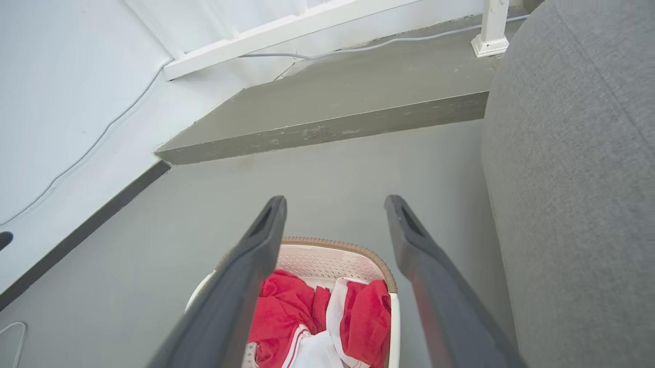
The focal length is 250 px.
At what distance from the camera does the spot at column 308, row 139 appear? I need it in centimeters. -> That's 68.1 centimeters.
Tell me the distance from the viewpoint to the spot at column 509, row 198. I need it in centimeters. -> I'd estimate 26.8 centimeters.
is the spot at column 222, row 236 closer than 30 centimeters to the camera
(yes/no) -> No.
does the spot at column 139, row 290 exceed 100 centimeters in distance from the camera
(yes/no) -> No.
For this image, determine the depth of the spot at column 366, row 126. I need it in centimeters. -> That's 62.0 centimeters.
